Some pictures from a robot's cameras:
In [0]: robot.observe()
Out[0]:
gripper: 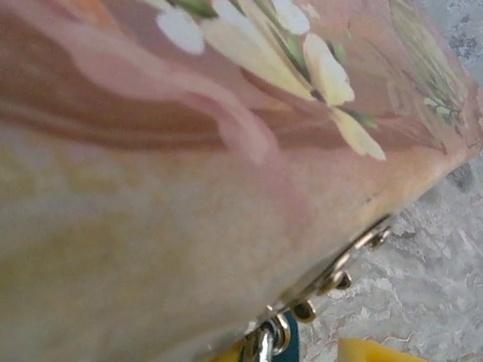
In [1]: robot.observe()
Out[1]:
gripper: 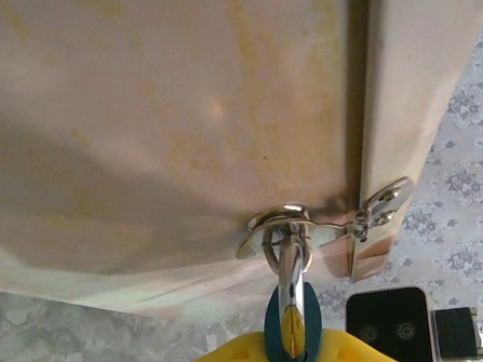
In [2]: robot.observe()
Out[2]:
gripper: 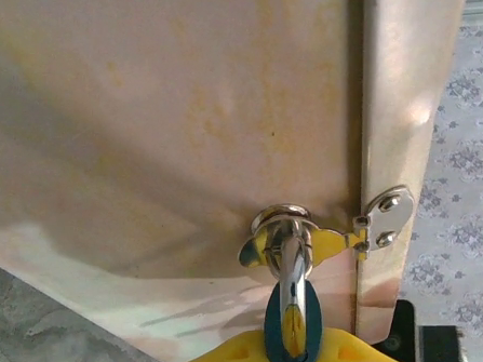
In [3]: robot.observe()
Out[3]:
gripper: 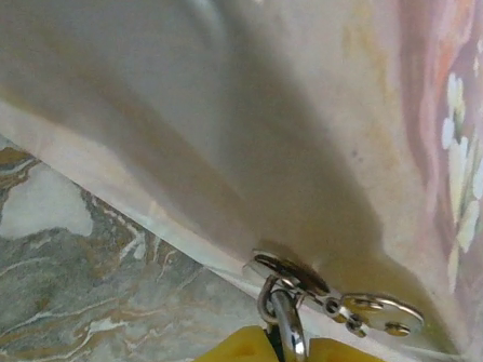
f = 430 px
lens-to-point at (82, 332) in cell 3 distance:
11 centimeters
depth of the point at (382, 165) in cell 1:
9 centimeters
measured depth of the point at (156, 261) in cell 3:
13 centimeters
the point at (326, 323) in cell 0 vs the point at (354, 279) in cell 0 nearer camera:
The point at (326, 323) in cell 0
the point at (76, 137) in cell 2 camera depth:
8 centimeters
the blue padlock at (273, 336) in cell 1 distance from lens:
8 centimeters
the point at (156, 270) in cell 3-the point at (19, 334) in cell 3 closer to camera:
The point at (19, 334) in cell 3
